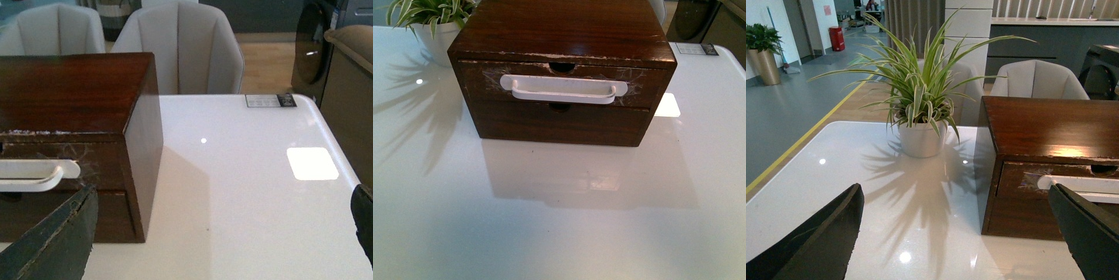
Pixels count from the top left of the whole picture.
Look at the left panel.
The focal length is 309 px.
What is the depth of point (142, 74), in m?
0.500
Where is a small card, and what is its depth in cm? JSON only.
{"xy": [271, 100], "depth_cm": 86.8}
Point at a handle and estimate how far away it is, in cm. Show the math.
Position in the image: (11, 174)
Opposite edges: (14, 159), (14, 192)
Size in the image = 192 - 159 = 33 px
Physical size ~ 4.0 cm
Distance = focal length * physical size / size in the image = 309 * 4.0 / 33 = 37.5 cm
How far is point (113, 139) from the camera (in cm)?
36.2
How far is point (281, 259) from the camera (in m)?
0.462
